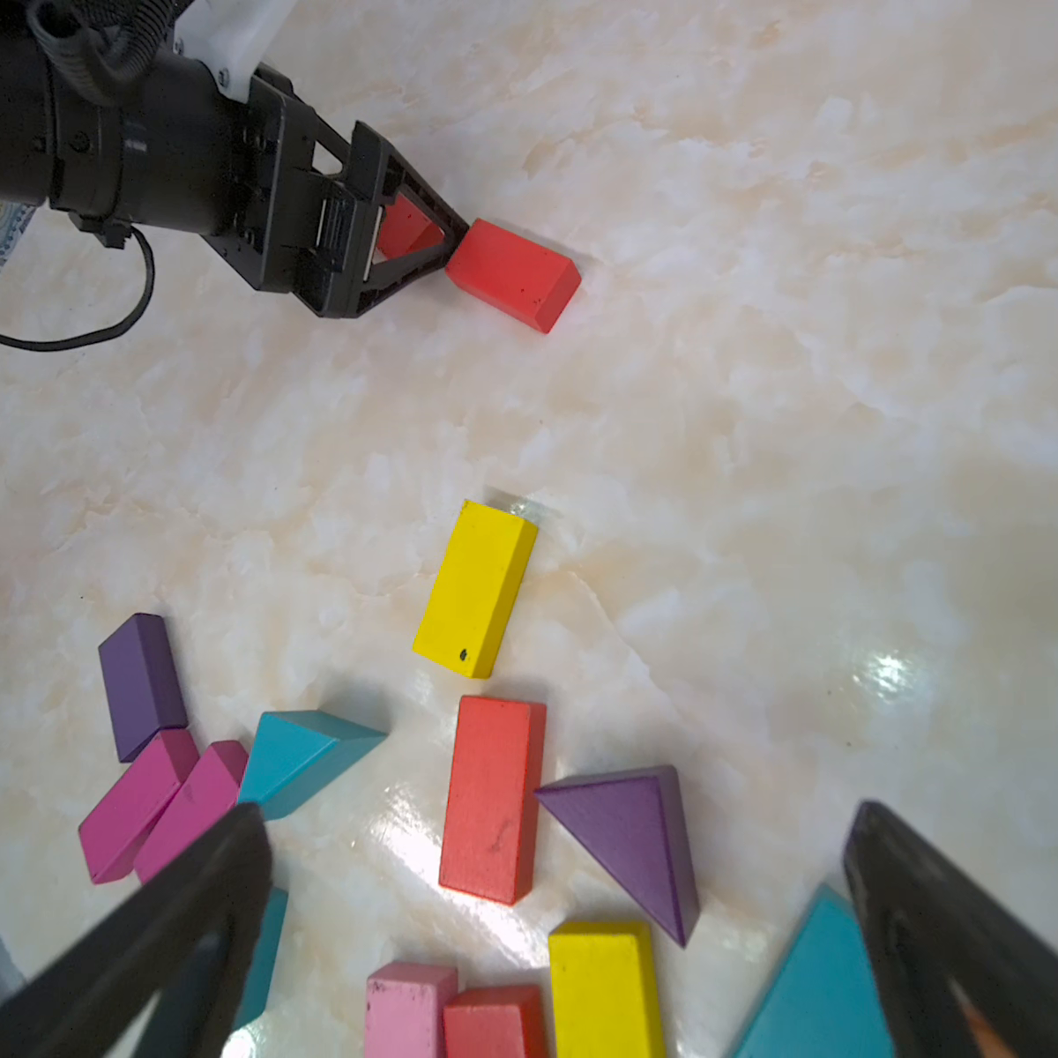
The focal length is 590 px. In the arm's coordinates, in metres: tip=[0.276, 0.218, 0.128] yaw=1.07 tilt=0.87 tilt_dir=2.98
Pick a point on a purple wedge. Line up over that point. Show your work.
Purple wedge: at (631, 843)
Where the gripper would land: (671, 793)
Gap right in the picture ≈ -0.011 m
Gap up in the picture ≈ -0.013 m
Picture right, in the arm's axes = (cos(yaw), sin(yaw)) = (cos(1.07), sin(1.07)) = (0.480, 0.877)
Picture up, in the arm's axes = (-sin(yaw), cos(yaw)) = (-0.877, 0.480)
Move = gap right * picture right + gap up * picture up = -0.011 * (0.480, 0.877) + (-0.013) * (-0.877, 0.480) = (0.006, -0.016) m
New position = tip + move = (0.276, 0.218) + (0.006, -0.016) = (0.282, 0.202) m
Distance to move = sqrt(0.006^2 + (-0.016)^2) = 0.017 m
Lined up before the move (within 0.02 m)? 0.017 < 0.02, so yes
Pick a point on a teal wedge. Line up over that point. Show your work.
Teal wedge: at (301, 755)
Where the gripper would land: (671, 793)
Gap right in the picture ≈ -0.140 m
Gap up in the picture ≈ 0.006 m
Picture right, in the arm's axes = (cos(yaw), sin(yaw)) = (cos(1.07), sin(1.07)) = (0.480, 0.877)
Picture up, in the arm's axes = (-sin(yaw), cos(yaw)) = (-0.877, 0.480)
Move = gap right * picture right + gap up * picture up = -0.140 * (0.480, 0.877) + 0.006 * (-0.877, 0.480) = (-0.072, -0.120) m
New position = tip + move = (0.276, 0.218) + (-0.072, -0.120) = (0.204, 0.098) m
Distance to move = sqrt((-0.072)^2 + (-0.120)^2) = 0.140 m
Lined up before the move (within 0.02 m)? 0.140 >= 0.02, so no
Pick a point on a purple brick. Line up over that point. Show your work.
Purple brick: at (142, 683)
Where the gripper would land: (671, 793)
Gap right in the picture ≈ -0.254 m
Gap up in the picture ≈ 0.033 m
Picture right, in the arm's axes = (cos(yaw), sin(yaw)) = (cos(1.07), sin(1.07)) = (0.480, 0.877)
Picture up, in the arm's axes = (-sin(yaw), cos(yaw)) = (-0.877, 0.480)
Move = gap right * picture right + gap up * picture up = -0.254 * (0.480, 0.877) + 0.033 * (-0.877, 0.480) = (-0.151, -0.207) m
New position = tip + move = (0.276, 0.218) + (-0.151, -0.207) = (0.125, 0.011) m
Distance to move = sqrt((-0.151)^2 + (-0.207)^2) = 0.256 m
Lined up before the move (within 0.02 m)? 0.256 >= 0.02, so no
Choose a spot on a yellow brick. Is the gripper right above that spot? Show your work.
Yellow brick: at (474, 591)
Where the gripper would land: (671, 793)
Gap right in the picture ≈ -0.075 m
Gap up in the picture ≈ 0.064 m
Picture right, in the arm's axes = (cos(yaw), sin(yaw)) = (cos(1.07), sin(1.07)) = (0.480, 0.877)
Picture up, in the arm's axes = (-sin(yaw), cos(yaw)) = (-0.877, 0.480)
Move = gap right * picture right + gap up * picture up = -0.075 * (0.480, 0.877) + 0.064 * (-0.877, 0.480) = (-0.092, -0.035) m
New position = tip + move = (0.276, 0.218) + (-0.092, -0.035) = (0.184, 0.183) m
Distance to move = sqrt((-0.092)^2 + (-0.035)^2) = 0.098 m
Lined up (within 0.02 m)? 0.098 >= 0.02, so no
